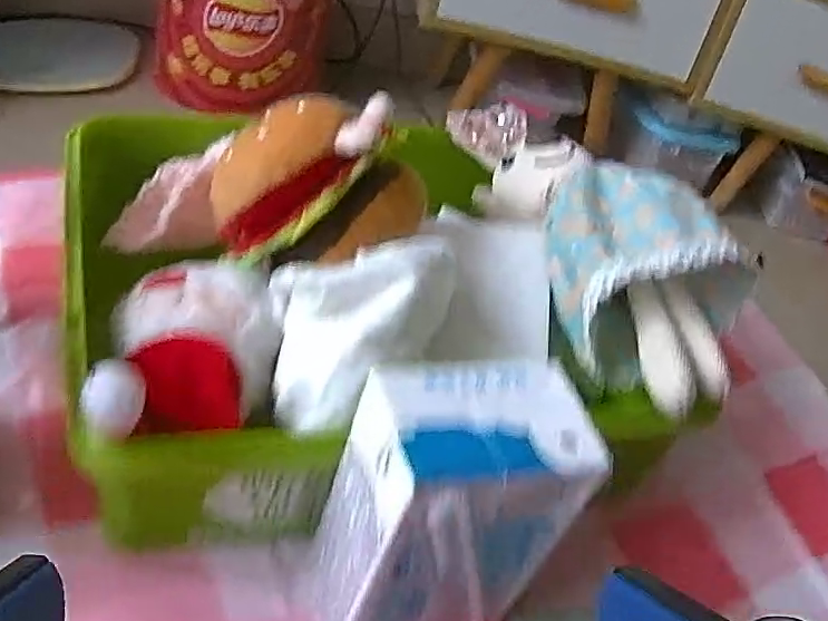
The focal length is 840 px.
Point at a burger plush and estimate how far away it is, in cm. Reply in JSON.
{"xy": [304, 183], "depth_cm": 29.1}
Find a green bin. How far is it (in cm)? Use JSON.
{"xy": [242, 485], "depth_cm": 27.5}
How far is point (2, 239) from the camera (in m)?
0.400
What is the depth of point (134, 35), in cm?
123.3
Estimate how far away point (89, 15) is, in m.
1.249
